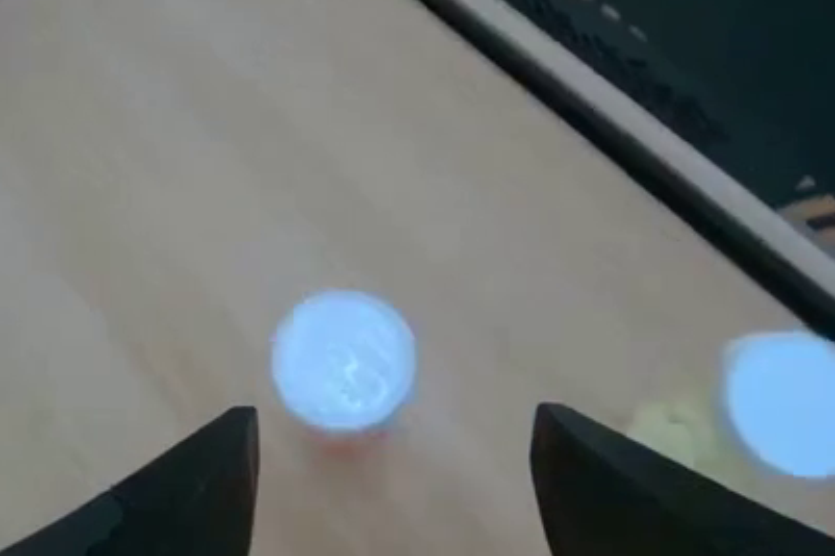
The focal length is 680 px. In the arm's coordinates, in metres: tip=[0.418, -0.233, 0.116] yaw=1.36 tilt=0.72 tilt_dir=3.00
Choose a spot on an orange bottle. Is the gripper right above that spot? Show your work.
Orange bottle: at (344, 367)
Going straight down, the gripper lands at: (391, 488)
Offset right in the picture: about -0.010 m
Offset up in the picture: about 0.013 m
Picture right, in the arm's axes = (cos(yaw), sin(yaw)) = (cos(1.36), sin(1.36)) = (0.209, 0.978)
Picture up, in the arm's axes = (-sin(yaw), cos(yaw)) = (-0.978, 0.209)
Move = offset right * picture right + offset up * picture up = -0.010 * (0.209, 0.978) + 0.013 * (-0.978, 0.209) = (-0.015, -0.007) m
New position = tip + move = (0.418, -0.233) + (-0.015, -0.007) = (0.403, -0.240) m
Distance to move = sqrt((-0.015)^2 + (-0.007)^2) = 0.017 m
Lined up (within 0.02 m)? 0.017 < 0.02, so yes
